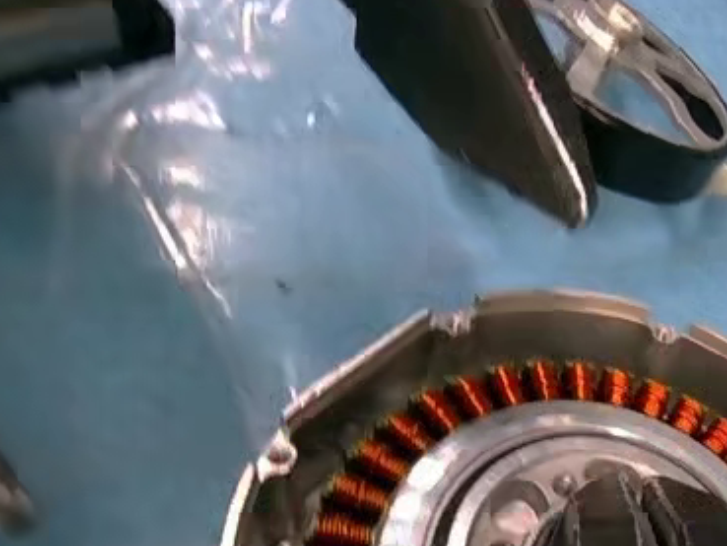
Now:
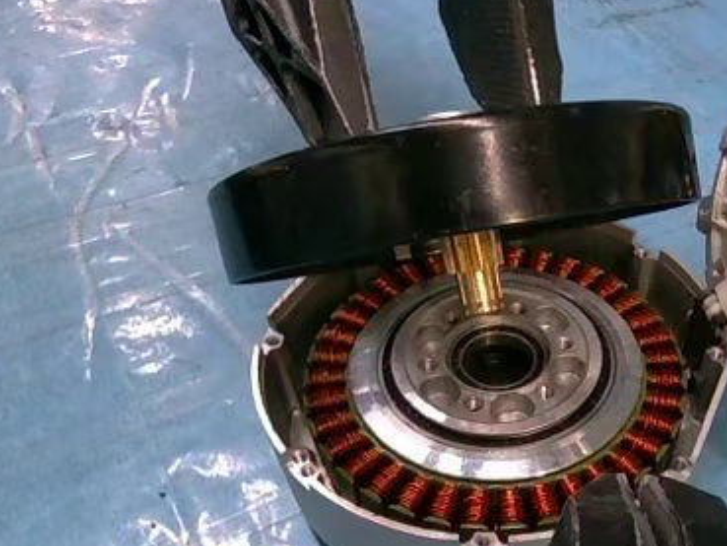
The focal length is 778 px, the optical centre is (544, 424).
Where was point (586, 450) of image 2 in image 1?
out of view
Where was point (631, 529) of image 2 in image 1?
on the gripper
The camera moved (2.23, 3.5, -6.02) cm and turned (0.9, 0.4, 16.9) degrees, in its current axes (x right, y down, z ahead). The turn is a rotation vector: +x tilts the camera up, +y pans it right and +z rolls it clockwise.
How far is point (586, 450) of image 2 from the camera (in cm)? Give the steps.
Same point in image 1: out of view, so can't triangulate
Depth ≈ 14.6 cm
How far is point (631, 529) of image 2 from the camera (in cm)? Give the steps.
Same point in image 1: it moves with the camera, so can't triangulate
Depth ≈ 8.1 cm
